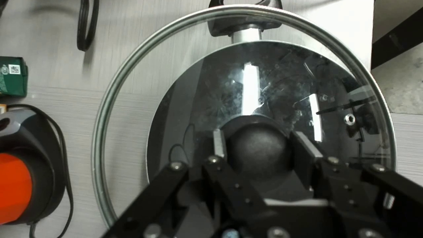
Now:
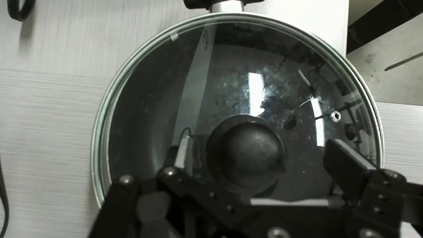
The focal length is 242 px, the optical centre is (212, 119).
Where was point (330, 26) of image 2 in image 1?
[352, 42]
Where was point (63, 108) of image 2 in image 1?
[115, 120]
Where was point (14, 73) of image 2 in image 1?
[78, 92]
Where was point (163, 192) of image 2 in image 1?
on the gripper
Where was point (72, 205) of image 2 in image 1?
[120, 202]
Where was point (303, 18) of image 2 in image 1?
hidden
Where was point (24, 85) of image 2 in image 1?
[86, 102]
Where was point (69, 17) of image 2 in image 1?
[120, 45]
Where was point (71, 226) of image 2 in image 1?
hidden
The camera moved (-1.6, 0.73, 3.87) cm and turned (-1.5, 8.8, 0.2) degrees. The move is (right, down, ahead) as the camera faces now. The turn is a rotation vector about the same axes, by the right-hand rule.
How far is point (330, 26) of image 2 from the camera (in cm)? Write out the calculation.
In image 1: (352, 42)
Lens distortion: small
With the camera's turn undone = (352, 42) rotated by (1.5, -8.8, -0.2) degrees = (307, 40)
Shift in x = 307 - 330 = -23 px
Pixels from centre = 307 - 212 = 95 px
Depth = (focal length * move right - pixels from centre * move ahead) / shift = (242 * (-1.6) - 95 * 3.87) / (-23) = (-387.2 - 367.65) / (-23) = -754.85 / (-23) = 32.8 cm
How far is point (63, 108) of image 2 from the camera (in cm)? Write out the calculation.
In image 1: (115, 120)
Lens distortion: small
With the camera's turn undone = (115, 120) rotated by (1.5, -8.8, -0.2) degrees = (69, 114)
Shift in x = 69 - 63 = 6 px, too small to triangulate
Estimated depth ~ 32.5 cm
